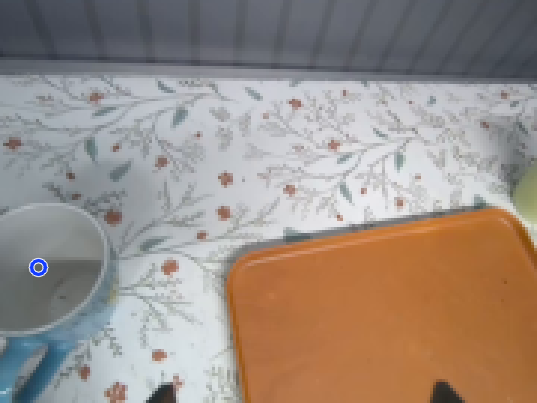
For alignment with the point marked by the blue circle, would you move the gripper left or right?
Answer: left
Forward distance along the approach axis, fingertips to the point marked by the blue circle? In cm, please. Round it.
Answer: 16
